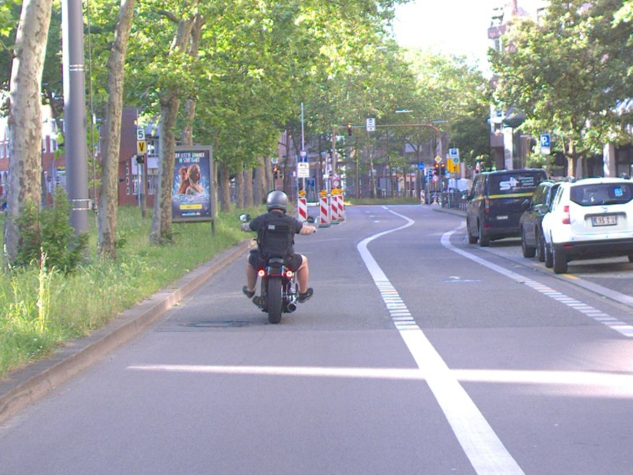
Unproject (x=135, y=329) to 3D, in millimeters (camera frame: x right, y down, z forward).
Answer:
(-1962, 985, 22106)

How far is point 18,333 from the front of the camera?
16692 millimetres

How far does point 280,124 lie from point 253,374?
51725mm

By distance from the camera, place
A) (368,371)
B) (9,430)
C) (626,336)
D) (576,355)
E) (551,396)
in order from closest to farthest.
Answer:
(9,430) < (551,396) < (368,371) < (576,355) < (626,336)

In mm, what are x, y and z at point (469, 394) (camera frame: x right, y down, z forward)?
(1190, 1212, 15874)

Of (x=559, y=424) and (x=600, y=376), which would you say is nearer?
(x=559, y=424)

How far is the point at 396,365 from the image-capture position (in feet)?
61.2

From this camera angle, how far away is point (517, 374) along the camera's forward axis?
57.4 ft

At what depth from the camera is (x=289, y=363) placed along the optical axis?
19085mm

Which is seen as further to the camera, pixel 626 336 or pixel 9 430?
pixel 626 336

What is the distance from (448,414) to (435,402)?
3.04ft

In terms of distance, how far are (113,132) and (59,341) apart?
1870 centimetres

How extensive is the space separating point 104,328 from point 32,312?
225cm

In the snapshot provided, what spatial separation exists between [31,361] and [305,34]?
50.6 meters

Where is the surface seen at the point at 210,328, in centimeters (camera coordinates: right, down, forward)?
(-127, 108, 2440)

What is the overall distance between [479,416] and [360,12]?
4523 cm

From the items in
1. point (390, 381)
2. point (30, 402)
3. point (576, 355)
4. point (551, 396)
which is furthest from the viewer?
point (576, 355)

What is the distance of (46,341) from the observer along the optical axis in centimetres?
1742

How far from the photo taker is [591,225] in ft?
114

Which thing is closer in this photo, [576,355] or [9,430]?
[9,430]

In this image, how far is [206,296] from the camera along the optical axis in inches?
1231

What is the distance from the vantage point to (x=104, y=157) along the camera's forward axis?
31.3 meters

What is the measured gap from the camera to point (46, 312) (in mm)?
19505
